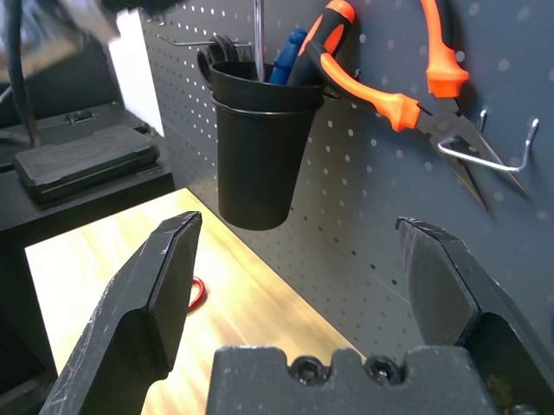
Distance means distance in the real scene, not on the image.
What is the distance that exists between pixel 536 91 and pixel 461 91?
0.039 metres

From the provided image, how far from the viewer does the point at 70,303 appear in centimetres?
46.8

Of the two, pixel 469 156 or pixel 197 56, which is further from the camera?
pixel 197 56

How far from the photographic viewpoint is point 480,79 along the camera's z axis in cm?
19.5

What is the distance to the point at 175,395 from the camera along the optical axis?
0.370m

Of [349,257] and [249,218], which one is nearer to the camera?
[249,218]

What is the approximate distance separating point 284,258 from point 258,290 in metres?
0.063

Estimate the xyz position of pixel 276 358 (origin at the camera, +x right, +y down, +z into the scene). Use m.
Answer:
(0.001, 0.027, 0.062)

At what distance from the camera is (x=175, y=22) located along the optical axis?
480 millimetres

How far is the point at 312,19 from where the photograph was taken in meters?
0.277

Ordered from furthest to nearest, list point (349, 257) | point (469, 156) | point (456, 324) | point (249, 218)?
point (349, 257) → point (249, 218) → point (469, 156) → point (456, 324)

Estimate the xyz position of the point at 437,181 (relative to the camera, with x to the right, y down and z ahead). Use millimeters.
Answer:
(117, -19, 242)

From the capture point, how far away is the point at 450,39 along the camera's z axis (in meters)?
0.198

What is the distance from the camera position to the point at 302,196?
0.392 metres

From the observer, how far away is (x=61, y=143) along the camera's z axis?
1.118 m

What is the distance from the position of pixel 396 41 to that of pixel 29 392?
3.778 ft

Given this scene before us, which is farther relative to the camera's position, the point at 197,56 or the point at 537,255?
the point at 197,56

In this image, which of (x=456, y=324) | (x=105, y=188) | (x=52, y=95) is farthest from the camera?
(x=52, y=95)

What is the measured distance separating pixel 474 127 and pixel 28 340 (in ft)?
3.647

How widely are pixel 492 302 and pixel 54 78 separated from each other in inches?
62.49

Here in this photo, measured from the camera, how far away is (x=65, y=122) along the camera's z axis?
128.6 centimetres

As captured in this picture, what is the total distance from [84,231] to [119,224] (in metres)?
0.059

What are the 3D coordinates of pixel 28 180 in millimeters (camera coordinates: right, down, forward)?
(-604, -69, 845)
